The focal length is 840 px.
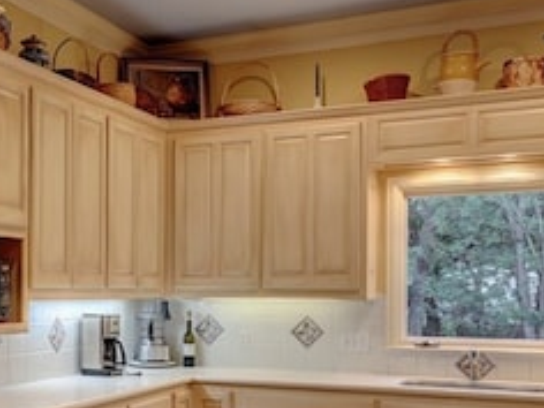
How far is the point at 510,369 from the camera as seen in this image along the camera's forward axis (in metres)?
4.45

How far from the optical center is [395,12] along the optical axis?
4.66 meters

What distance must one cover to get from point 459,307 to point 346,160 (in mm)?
991

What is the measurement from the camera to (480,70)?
15.0ft

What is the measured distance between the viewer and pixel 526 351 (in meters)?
4.45

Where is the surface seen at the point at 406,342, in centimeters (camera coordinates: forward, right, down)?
(466, 70, 74)

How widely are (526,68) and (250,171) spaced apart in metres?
1.39

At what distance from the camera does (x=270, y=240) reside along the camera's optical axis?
455cm

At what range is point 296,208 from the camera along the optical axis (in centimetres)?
453

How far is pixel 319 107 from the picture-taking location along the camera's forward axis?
465cm

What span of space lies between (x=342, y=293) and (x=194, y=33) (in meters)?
1.70

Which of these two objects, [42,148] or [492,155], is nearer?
[42,148]

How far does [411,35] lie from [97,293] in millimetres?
2140

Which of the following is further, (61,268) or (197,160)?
(197,160)

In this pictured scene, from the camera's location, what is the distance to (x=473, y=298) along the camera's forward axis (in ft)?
15.2

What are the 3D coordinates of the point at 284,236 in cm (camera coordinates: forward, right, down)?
(453, 5, 17)

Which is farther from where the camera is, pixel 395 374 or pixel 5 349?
pixel 395 374

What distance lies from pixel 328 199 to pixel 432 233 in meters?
0.63

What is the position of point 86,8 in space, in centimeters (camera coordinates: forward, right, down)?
(434, -96, -101)

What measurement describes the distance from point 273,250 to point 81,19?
5.13ft

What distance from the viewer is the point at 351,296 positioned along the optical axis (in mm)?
4419
